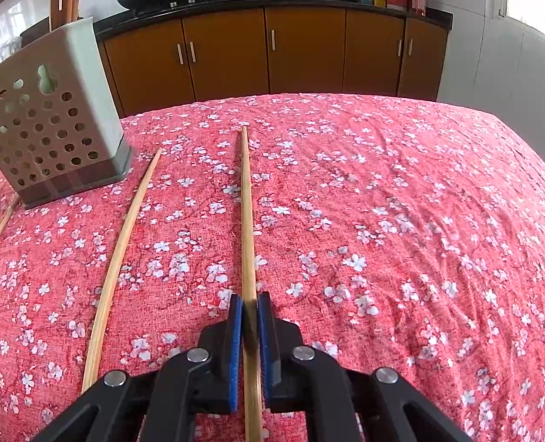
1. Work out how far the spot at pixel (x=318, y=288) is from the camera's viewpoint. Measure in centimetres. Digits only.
13.8
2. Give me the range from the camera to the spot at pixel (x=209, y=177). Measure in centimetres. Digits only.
20.5
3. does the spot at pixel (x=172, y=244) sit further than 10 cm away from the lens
yes
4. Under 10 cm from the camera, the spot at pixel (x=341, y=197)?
no
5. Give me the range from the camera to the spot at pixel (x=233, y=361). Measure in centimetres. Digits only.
7.5
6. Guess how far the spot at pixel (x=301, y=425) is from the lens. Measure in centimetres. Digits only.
9.0
